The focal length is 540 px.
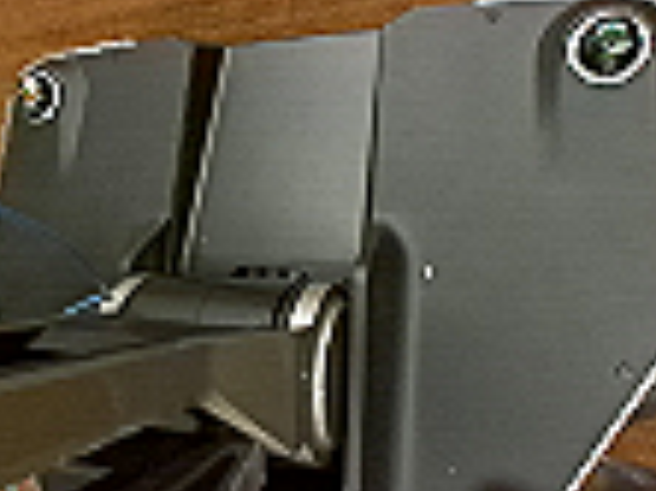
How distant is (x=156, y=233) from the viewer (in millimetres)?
505

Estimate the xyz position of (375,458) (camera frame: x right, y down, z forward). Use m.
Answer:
(0.035, 0.155, 0.390)

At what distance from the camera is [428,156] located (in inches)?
16.65

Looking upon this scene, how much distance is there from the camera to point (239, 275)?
0.483 meters

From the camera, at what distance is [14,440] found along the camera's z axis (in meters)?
0.163

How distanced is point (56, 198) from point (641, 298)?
0.535 m

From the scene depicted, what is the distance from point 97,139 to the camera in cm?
54.7

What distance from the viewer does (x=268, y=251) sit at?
0.491 metres

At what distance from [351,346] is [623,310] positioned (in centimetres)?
18.9

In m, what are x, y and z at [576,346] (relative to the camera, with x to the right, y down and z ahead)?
(0.173, 0.070, 0.368)

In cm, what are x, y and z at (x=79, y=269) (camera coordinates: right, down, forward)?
(-24.3, 2.3, 53.3)

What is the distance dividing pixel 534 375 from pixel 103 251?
0.401 metres

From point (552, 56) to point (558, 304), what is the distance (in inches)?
7.45

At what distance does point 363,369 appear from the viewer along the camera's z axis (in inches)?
15.64

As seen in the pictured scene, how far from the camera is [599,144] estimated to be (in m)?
0.381

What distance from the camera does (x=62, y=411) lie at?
0.177m

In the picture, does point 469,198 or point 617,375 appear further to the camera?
point 469,198

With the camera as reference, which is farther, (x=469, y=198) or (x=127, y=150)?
(x=127, y=150)

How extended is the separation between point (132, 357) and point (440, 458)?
0.838ft

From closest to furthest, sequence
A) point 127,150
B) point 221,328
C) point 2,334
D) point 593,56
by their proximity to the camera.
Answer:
point 2,334
point 221,328
point 593,56
point 127,150

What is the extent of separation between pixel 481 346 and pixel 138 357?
254 millimetres

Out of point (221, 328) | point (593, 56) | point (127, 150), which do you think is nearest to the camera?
point (221, 328)
